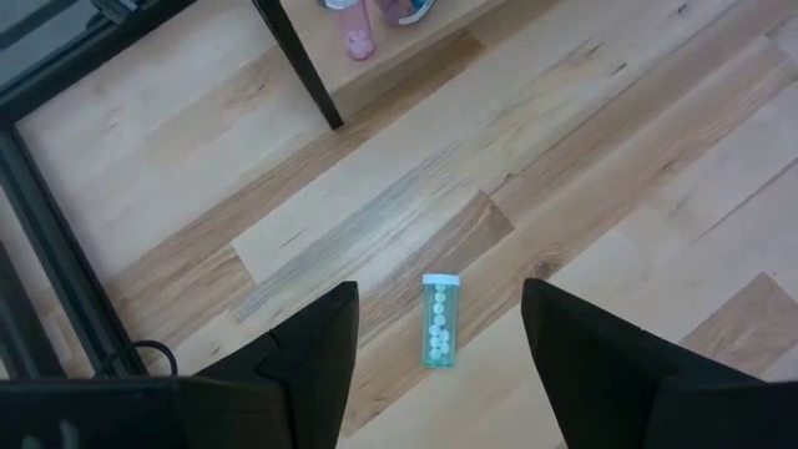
depth from camera for the teal bottle -> Approximately 28.5 cm.
wondering how long the teal bottle is -> Approximately 6.6 cm.
